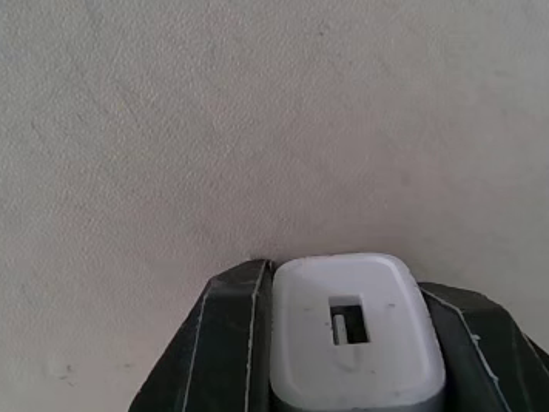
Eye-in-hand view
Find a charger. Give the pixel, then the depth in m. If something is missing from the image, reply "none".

(x=350, y=357), 0.08 meters

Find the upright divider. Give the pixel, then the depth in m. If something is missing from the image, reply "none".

none

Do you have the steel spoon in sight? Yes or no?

No.

